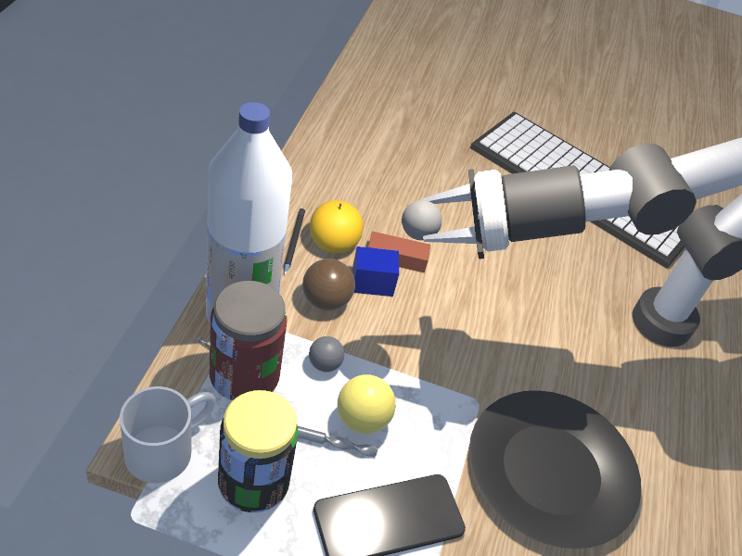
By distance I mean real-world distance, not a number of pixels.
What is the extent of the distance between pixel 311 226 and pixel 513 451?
394 mm

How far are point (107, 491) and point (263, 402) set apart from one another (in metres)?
1.064

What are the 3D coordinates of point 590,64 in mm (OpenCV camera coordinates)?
(414, -404, 1580)

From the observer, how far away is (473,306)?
3.675 ft

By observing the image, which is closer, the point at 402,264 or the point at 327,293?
the point at 327,293

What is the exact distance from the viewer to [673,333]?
1101 mm

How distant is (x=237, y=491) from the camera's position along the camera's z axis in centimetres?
84.2

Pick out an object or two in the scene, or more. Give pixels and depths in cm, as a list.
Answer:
- block [376,271]: 107.1 cm
- plate [555,469]: 96.4 cm

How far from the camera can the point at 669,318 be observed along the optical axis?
110.7cm

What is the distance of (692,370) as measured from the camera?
1104 mm

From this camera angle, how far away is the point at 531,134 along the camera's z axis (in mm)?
1372

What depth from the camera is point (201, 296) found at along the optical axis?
3.472 ft

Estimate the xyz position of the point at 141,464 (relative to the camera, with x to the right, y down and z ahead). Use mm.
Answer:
(-234, 191, 855)

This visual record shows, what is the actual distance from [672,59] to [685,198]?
3.068 feet

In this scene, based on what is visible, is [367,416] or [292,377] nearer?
[367,416]

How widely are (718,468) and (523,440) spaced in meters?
0.242

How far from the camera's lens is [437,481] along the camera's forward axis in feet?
3.034

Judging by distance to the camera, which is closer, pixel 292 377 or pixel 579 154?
pixel 292 377
